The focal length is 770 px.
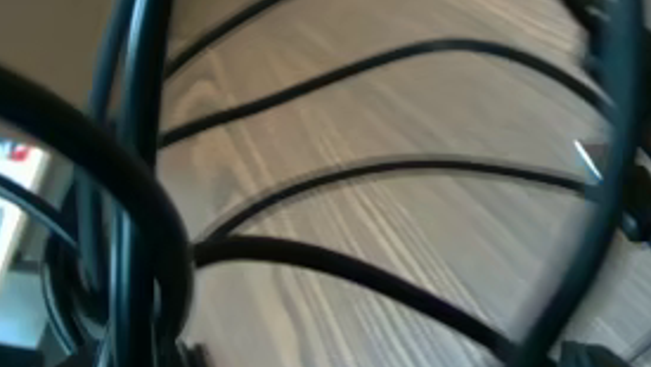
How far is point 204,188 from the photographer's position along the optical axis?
2.375ft

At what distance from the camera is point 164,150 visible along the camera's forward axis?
33.49 inches

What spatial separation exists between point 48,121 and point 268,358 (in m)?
0.497

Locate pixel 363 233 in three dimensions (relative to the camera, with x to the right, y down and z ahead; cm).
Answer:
(2.4, 3.0, 48.6)

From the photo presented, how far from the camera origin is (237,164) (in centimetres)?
67.1

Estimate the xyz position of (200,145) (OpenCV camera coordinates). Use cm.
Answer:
(-12.3, -3.9, 76.1)

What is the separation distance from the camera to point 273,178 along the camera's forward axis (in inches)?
23.86

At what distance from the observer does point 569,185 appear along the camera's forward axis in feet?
1.115

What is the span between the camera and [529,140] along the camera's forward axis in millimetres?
376

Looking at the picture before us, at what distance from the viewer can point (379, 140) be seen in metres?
0.490

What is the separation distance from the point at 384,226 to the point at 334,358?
0.289 ft

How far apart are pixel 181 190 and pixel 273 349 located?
27.4cm

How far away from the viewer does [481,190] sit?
39.8 centimetres

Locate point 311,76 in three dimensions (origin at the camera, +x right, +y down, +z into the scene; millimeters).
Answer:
(-11, -83, 589)

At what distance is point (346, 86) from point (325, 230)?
102 millimetres

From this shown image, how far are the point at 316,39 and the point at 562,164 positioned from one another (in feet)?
0.940

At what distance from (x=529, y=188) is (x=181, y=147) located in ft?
1.660

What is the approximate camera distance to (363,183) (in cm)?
49.6
